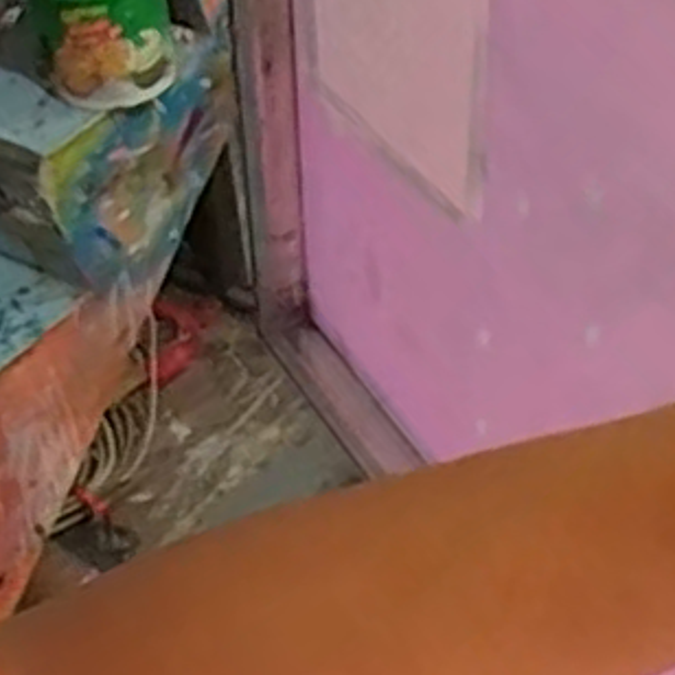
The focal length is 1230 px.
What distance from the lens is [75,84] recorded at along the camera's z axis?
136.1cm

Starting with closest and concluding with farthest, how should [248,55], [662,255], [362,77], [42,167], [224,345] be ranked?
1. [662,255]
2. [362,77]
3. [248,55]
4. [42,167]
5. [224,345]

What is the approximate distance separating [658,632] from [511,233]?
32.6 centimetres

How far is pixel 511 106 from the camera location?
0.527 m

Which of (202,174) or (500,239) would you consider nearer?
(500,239)

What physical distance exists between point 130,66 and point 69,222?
0.193m

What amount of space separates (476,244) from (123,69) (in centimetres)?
83.2

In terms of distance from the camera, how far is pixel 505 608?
266mm

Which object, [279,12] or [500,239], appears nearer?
[500,239]

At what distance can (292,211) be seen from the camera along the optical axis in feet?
2.591

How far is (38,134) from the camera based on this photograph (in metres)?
1.371

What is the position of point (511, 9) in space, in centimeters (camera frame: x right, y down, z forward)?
(7.2, -13.5, 50.5)

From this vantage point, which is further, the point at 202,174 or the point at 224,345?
the point at 224,345

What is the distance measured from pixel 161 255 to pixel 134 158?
0.145 m

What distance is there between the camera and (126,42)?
1.324 m

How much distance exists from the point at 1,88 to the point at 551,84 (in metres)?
1.070

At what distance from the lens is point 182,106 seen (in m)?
1.473

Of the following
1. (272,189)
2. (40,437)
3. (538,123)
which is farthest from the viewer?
(40,437)

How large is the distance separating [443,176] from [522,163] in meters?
0.072

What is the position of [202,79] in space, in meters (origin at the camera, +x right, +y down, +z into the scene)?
(-0.162, -0.311, 1.490)

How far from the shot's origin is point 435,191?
61.5 centimetres

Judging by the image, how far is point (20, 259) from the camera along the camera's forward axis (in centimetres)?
146.2

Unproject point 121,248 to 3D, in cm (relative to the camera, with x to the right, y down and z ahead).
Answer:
(-26.0, -10.7, 149.5)
